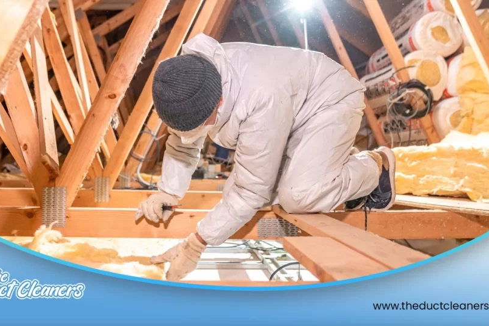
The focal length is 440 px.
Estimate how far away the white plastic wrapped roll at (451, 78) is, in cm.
309.8
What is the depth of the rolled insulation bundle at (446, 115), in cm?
310.7
